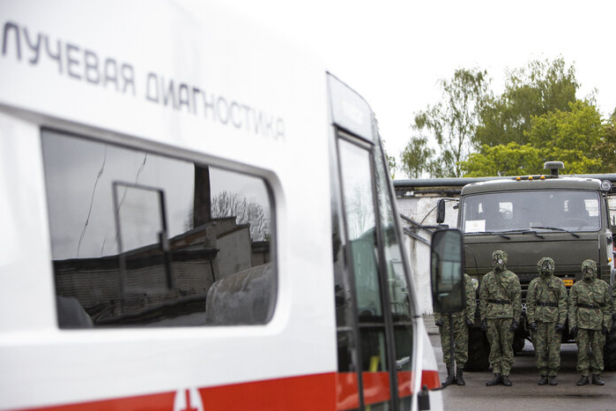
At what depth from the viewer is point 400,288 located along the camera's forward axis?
327 centimetres

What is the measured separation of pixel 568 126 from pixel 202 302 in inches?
1634

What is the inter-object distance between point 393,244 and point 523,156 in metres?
41.2

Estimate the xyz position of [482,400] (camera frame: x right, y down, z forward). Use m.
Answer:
(2.05, 2.30, 9.89)

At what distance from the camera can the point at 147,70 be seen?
1932 millimetres

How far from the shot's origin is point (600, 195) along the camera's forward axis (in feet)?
39.9

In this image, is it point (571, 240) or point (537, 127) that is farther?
point (537, 127)

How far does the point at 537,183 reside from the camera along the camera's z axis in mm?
12366

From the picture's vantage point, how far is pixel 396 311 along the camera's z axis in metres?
3.15

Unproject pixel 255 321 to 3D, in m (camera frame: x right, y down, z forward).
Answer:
(-0.15, 0.33, 2.43)

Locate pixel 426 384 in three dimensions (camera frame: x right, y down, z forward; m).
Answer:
(0.49, 0.75, 3.50)

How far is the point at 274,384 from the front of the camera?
2231mm

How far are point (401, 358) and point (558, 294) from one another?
852 cm

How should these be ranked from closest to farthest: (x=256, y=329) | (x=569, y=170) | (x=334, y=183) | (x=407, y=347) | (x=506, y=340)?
(x=256, y=329)
(x=334, y=183)
(x=407, y=347)
(x=506, y=340)
(x=569, y=170)

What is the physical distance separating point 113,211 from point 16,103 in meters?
0.78

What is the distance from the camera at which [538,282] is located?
37.1 ft

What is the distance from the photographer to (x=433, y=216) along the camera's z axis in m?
19.6

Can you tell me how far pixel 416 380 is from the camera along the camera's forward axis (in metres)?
3.38

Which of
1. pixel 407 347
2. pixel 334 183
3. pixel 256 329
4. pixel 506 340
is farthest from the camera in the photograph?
pixel 506 340

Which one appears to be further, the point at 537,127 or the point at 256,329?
the point at 537,127

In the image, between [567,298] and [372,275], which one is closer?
[372,275]

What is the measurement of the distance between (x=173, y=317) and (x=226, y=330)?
30.6 inches

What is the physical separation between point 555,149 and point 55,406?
41.9 meters
